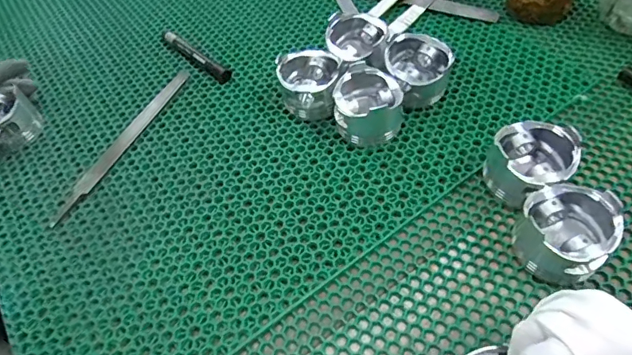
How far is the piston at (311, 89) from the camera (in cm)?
52.9
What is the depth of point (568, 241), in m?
0.37
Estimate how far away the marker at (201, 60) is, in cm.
61.2
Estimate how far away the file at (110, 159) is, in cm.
53.9
